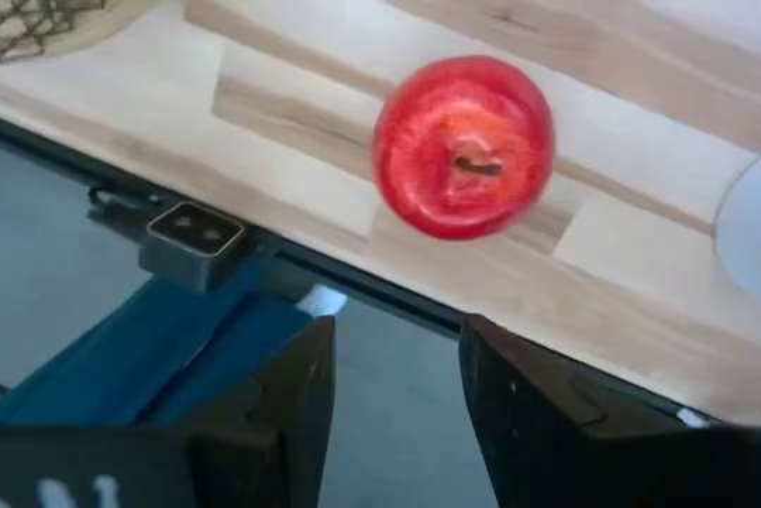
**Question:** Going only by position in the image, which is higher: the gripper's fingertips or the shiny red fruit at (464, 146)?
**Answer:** the shiny red fruit at (464, 146)

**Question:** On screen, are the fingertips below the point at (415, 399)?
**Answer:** no

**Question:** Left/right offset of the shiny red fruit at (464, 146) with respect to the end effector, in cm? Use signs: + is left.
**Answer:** -3.2

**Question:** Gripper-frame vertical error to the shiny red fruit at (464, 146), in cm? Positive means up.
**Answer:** 3.4

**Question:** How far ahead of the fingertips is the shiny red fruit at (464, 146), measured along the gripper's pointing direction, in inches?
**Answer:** 3.4

